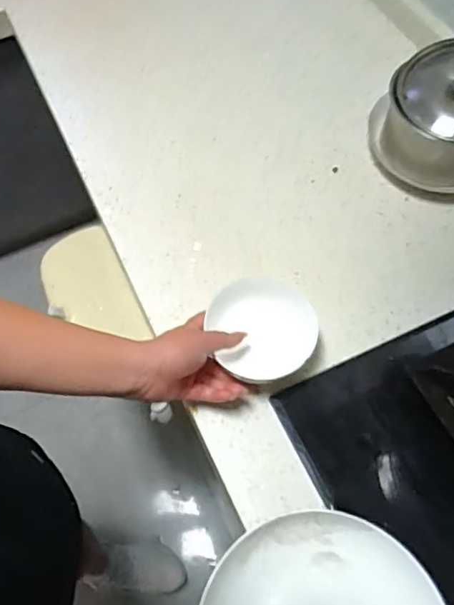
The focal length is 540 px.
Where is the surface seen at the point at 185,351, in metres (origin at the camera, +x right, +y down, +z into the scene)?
(-0.043, 0.048, 0.534)

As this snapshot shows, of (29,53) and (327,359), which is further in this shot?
(29,53)

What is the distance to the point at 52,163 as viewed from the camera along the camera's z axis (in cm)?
115.9

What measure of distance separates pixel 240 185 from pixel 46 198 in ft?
2.113

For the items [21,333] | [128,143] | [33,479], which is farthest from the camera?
[128,143]

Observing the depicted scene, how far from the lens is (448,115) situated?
2.260 feet

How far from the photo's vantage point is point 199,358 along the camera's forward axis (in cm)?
55.9

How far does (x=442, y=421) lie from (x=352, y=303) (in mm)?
179

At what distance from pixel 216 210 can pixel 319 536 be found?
1.439 ft

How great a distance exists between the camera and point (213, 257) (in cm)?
71.5

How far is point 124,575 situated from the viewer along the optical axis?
113.2 cm

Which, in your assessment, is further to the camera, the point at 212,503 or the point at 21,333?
the point at 212,503

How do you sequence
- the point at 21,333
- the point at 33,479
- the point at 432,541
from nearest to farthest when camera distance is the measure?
the point at 21,333, the point at 432,541, the point at 33,479

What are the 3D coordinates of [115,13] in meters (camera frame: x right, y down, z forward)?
(-0.212, -0.546, 0.993)

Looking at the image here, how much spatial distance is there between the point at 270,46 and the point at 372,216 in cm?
38.1

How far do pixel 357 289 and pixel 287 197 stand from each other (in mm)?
168

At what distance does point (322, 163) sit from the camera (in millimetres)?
781

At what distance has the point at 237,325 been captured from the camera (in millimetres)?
639

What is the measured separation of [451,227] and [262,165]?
0.894 ft

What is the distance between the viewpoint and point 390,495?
0.591 m

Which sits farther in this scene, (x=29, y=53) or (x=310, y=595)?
(x=29, y=53)

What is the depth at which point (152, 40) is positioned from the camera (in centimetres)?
97.2

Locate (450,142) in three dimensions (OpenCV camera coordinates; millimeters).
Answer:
(275, -200, 682)
